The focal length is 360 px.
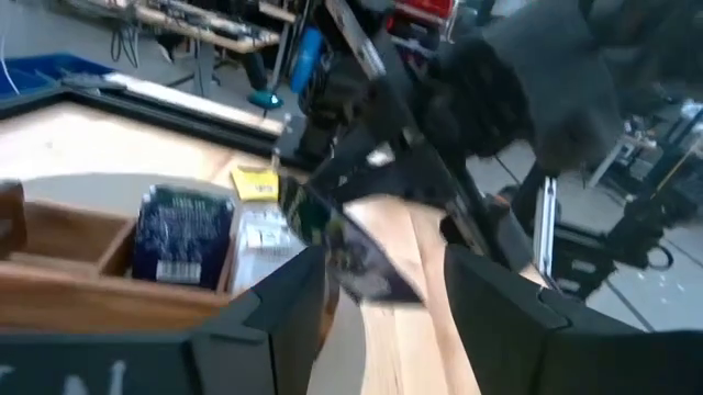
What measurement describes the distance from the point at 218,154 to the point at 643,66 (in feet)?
1.589

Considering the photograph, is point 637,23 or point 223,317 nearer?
point 223,317

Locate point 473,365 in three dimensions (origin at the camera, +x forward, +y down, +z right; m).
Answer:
(0.086, 0.040, 0.029)

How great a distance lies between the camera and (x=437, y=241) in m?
0.498

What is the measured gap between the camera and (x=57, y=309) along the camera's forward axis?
220 millimetres

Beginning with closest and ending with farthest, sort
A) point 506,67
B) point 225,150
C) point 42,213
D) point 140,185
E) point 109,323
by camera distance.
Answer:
point 506,67, point 109,323, point 42,213, point 140,185, point 225,150

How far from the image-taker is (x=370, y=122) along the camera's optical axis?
17.0 cm

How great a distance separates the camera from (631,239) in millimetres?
640

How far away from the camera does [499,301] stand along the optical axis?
0.073 metres

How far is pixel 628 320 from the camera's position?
211.4 centimetres

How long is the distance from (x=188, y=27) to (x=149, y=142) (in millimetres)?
1338

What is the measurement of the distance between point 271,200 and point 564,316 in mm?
418

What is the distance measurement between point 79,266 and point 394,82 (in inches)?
10.88

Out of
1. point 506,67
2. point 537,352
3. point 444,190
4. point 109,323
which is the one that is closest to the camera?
point 537,352

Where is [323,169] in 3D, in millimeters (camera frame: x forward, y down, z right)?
(172, -15, -15)

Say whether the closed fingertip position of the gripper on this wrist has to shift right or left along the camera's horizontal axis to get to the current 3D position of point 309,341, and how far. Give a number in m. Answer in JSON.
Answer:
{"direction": "left", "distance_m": 0.021}

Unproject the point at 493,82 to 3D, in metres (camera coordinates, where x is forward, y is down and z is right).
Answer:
(0.156, -0.052, 0.061)

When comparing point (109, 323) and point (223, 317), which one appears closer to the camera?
point (223, 317)

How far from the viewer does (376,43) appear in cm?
18.1

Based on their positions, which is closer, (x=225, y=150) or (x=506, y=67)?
(x=506, y=67)

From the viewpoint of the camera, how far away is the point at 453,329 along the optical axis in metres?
0.355

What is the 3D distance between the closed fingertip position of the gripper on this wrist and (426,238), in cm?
39.9

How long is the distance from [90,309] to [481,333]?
245mm

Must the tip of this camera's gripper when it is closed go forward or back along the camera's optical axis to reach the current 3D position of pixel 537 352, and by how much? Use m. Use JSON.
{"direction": "back", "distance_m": 0.048}

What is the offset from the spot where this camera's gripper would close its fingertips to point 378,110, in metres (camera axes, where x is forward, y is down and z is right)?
(0.059, -0.062, 0.001)

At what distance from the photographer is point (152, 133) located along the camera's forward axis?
1.654 ft

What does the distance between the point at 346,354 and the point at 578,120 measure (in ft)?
0.780
